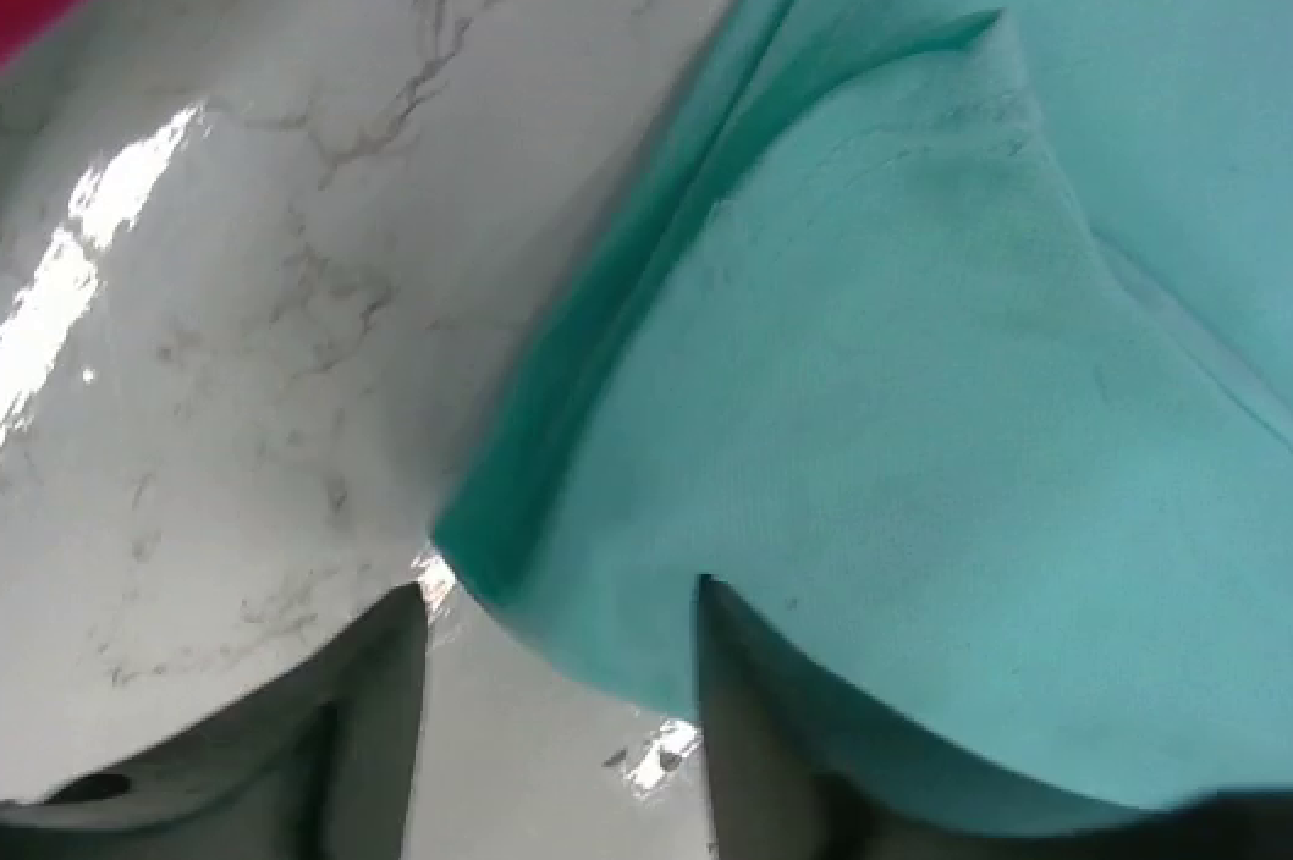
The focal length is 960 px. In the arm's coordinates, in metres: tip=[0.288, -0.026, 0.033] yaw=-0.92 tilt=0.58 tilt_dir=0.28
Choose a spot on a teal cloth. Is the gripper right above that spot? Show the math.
Teal cloth: at (939, 345)
Going straight down, the gripper lands at: (527, 554)
Offset right in the picture ≈ 0.077 m
Offset up in the picture ≈ 0.033 m
Picture right, in the arm's axes = (cos(yaw), sin(yaw)) = (cos(-0.92), sin(-0.92)) = (0.606, -0.796)
Picture up, in the arm's axes = (-sin(yaw), cos(yaw)) = (0.796, 0.606)
Move = offset right · picture right + offset up · picture up = 0.077 · (0.606, -0.796) + 0.033 · (0.796, 0.606) = (0.073, -0.041) m
Goal = tip + move = (0.288, -0.026) + (0.073, -0.041) = (0.361, -0.067) m
Distance to move = √(0.073² + (-0.041)²) = 0.084 m
Lined up (within 0.02 m)? 0.084 ≥ 0.02, so no
